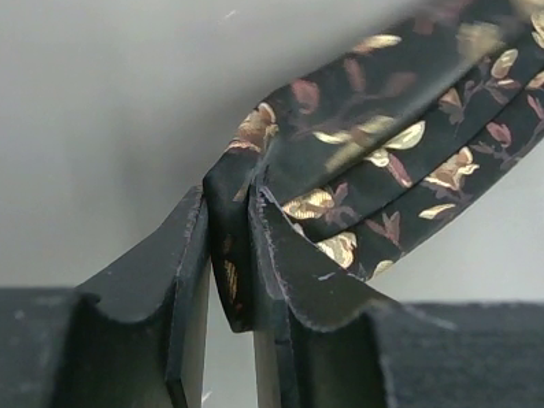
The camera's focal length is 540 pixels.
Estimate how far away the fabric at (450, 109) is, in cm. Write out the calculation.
Physical size: about 7.2 cm
Edge pixels: (398, 22), (494, 182)
Size in the image = sqrt((494 - 398)^2 + (182 - 22)^2) = 187 px
Distance = focal length * physical size / size in the image = 540 * 7.2 / 187 = 20.8 cm
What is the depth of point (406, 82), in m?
0.20
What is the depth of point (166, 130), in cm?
18.5
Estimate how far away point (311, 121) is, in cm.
17.8
